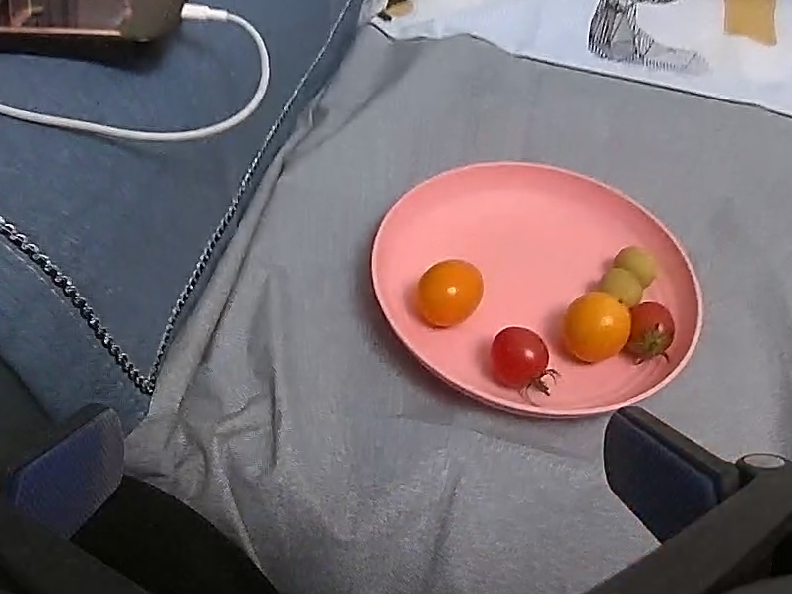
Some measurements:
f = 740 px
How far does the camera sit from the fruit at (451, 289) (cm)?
40.3 cm
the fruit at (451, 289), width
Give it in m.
0.038 m
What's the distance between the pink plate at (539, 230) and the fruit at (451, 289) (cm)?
10.1 cm
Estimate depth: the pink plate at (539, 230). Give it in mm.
472 mm
